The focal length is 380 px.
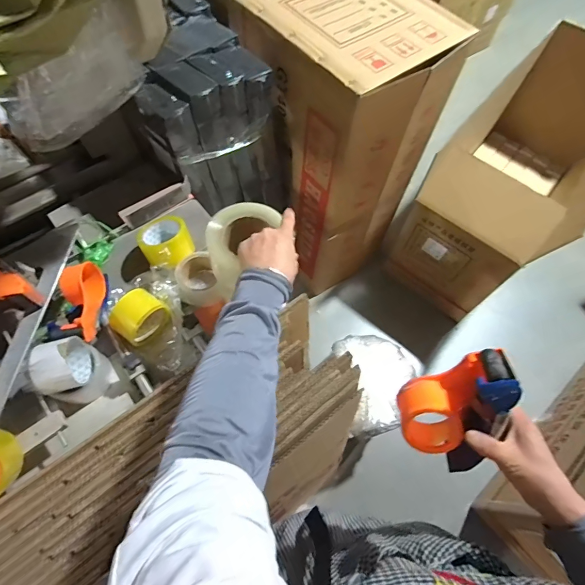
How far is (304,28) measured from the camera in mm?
903

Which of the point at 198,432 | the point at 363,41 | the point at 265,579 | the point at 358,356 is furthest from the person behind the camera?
the point at 358,356

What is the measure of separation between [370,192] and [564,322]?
4.253 feet

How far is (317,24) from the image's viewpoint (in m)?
0.92

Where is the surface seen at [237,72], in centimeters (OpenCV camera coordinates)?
(-12.2, -49.0, 84.1)

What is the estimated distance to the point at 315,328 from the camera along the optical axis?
5.249 ft

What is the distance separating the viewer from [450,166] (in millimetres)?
1268

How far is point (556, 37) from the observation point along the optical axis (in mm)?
1565

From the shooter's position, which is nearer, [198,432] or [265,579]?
[265,579]

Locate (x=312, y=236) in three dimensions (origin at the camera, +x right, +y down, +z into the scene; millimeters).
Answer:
(73, -201, 1358)

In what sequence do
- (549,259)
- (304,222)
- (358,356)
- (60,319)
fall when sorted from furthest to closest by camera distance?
1. (549,259)
2. (304,222)
3. (358,356)
4. (60,319)

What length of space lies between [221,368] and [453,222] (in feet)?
3.77

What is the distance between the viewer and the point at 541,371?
185.2 cm

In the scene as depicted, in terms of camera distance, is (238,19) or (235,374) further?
(238,19)

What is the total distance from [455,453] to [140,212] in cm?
75.7

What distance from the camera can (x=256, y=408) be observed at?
0.40 meters

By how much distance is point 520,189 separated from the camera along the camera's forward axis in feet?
4.00

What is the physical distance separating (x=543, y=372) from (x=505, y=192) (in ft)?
3.56

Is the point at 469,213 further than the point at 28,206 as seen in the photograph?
Yes

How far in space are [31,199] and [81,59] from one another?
61.0 cm

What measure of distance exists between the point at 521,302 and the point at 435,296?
52.8 centimetres

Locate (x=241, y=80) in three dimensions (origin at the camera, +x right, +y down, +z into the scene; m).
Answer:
(-0.114, -0.469, 0.838)

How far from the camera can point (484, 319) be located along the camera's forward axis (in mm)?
1930
